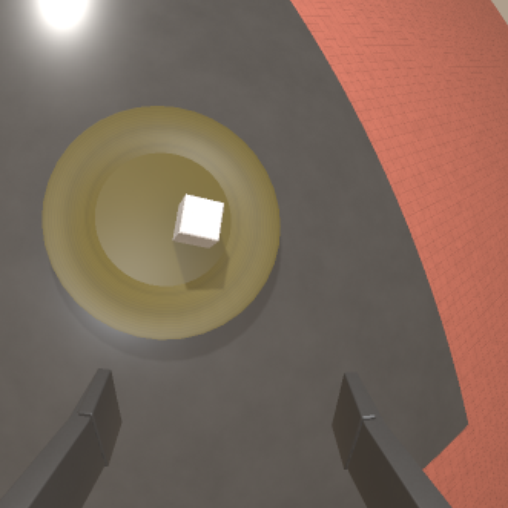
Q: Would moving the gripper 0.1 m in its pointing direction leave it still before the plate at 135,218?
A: yes
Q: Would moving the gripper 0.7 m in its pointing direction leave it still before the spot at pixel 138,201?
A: no
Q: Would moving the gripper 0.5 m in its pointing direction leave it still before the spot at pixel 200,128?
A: no
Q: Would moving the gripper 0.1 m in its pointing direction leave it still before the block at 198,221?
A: yes
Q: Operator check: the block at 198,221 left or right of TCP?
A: left
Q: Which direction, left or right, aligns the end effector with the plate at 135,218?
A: left
